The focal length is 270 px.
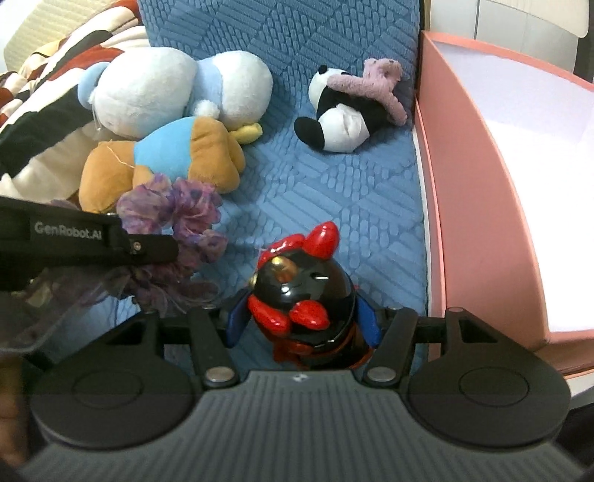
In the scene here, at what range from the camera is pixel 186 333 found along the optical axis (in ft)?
0.278

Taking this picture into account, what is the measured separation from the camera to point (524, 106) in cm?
25.0

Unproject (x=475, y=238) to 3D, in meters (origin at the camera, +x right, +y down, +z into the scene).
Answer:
(0.083, 0.000, 0.115)

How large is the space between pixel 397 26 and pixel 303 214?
0.221 m

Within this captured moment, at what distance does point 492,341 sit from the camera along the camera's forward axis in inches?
2.73

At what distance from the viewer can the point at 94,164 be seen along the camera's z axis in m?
0.231

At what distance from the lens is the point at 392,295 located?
0.193 metres

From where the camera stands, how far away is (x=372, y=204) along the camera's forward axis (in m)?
0.237

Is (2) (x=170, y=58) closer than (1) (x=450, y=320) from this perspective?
No

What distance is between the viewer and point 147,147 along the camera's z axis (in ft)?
0.764

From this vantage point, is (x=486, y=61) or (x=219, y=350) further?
(x=486, y=61)

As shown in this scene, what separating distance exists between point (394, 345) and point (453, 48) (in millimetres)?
328

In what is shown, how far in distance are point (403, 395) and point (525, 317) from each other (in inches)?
2.01

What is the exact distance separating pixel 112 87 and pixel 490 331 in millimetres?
339

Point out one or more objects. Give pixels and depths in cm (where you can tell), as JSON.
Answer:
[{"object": "striped blanket", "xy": [48, 89]}, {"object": "pink box", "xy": [478, 208], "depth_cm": 11.3}, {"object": "scarf", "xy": [174, 219], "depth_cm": 15.6}]

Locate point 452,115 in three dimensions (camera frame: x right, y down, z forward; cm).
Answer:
(9.9, -8.2, 15.2)

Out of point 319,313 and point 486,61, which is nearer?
point 319,313

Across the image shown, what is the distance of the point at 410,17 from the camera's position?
20.0cm
